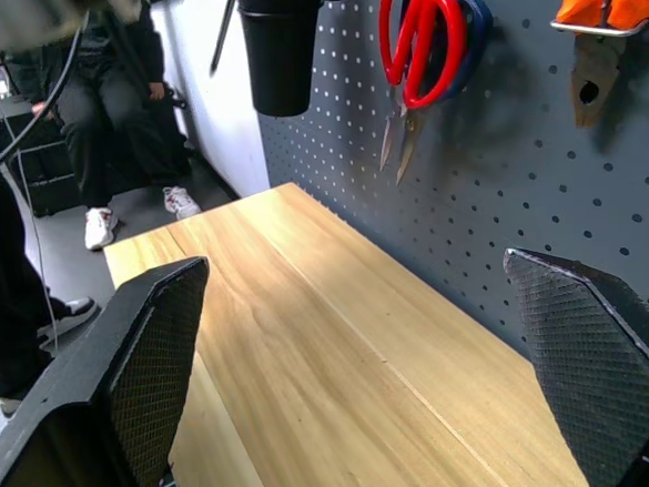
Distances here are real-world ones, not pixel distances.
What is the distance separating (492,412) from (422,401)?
0.053m

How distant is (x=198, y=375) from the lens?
0.390 metres

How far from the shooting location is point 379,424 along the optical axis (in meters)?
0.335

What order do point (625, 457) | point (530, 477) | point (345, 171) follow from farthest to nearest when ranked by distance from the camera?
1. point (345, 171)
2. point (530, 477)
3. point (625, 457)

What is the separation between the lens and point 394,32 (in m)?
0.364

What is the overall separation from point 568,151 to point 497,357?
0.183 metres

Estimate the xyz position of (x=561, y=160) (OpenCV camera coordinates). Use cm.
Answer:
(16.0, -5.6, 29.4)

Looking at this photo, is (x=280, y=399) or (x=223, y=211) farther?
(x=223, y=211)

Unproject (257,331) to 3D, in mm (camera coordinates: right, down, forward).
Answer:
(-65, 86, 430)

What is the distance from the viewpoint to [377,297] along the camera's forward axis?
45.5cm

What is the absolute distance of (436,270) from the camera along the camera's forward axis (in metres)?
0.462

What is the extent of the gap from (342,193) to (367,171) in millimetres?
88

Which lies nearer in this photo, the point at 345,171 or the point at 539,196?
the point at 539,196

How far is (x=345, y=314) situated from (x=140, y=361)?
1.243ft

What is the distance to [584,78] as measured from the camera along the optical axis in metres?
0.246

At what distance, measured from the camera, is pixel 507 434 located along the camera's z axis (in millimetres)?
319

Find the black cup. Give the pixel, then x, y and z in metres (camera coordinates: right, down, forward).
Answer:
(280, 42), at (-0.041, -0.189, 0.406)

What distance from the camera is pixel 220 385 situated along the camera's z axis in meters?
0.379
